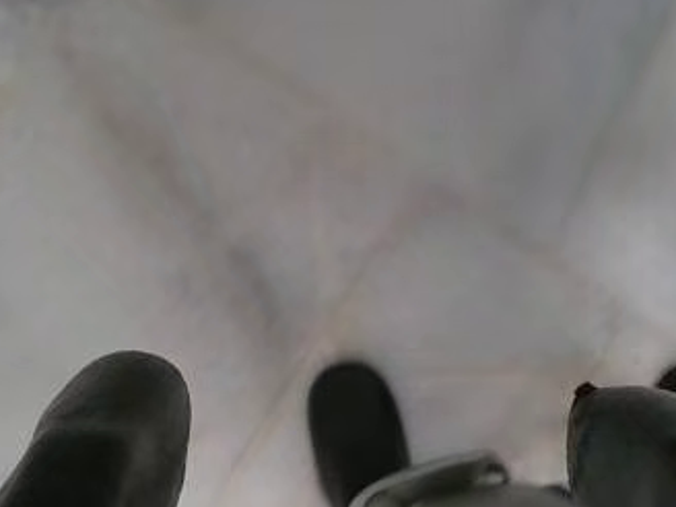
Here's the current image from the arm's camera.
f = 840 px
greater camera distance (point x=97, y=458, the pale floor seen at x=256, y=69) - the pale floor seen at x=256, y=69
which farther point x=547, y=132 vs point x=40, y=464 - point x=547, y=132
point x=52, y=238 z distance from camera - 63.1 cm
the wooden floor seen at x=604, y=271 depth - not in frame
